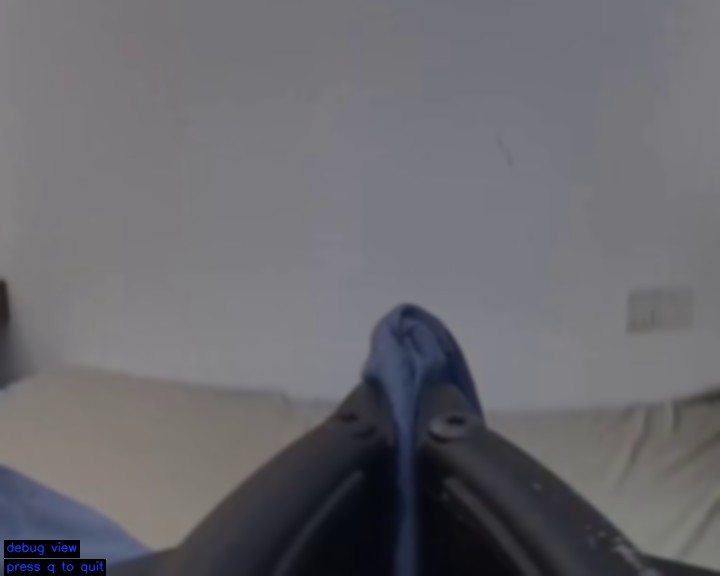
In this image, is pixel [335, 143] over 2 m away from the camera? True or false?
False
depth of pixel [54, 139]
Approximately 1.46 m
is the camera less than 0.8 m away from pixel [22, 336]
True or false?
False
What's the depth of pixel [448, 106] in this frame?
Approximately 1.20 m
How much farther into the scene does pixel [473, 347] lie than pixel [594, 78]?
Approximately 0.20 m
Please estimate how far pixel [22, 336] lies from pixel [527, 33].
Approximately 1.85 m
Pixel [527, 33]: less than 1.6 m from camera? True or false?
True
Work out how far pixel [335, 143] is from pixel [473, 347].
Approximately 0.61 m
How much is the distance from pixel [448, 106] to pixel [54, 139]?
Approximately 1.21 m
